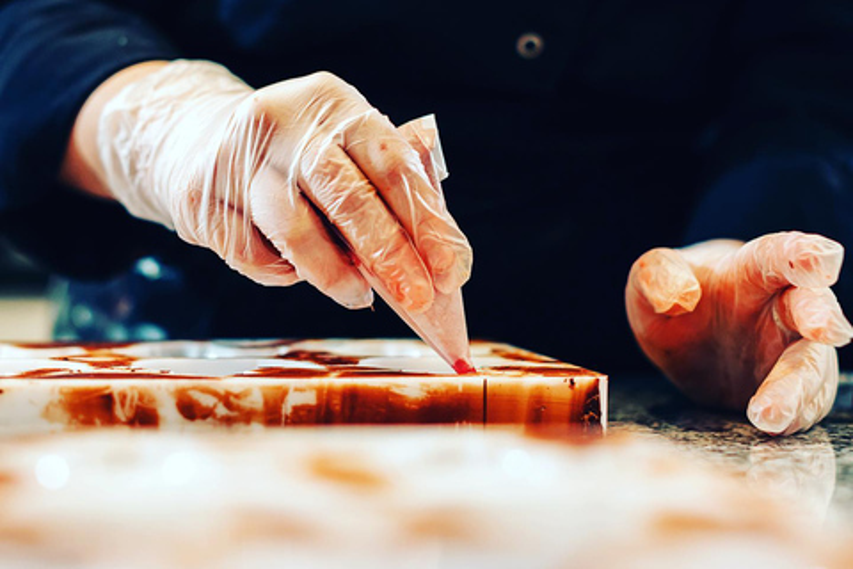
For this image, determine the depth of the piping bag at (443, 304). Report lengths in meters. Digits only.
=> 0.520
Next: the surface at (489, 319) or the transparent latex glove at (286, 182), which is closer to the camera?
=> transparent latex glove at (286, 182)
Give me the direct distance from the transparent latex glove at (286, 182) to the piping bag at (443, 304). Report lengths in meters. Digits only.
=> 0.089
what is distance of the surface at (183, 260) to the camera
Report lengths in meters. Digits only.
=> 0.760
Distance of the surface at (294, 66) from the lens (meters)? Digits only.
=> 0.719
i need the depth for the surface at (182, 38)
Report lengths in meters. Digits only.
=> 0.734
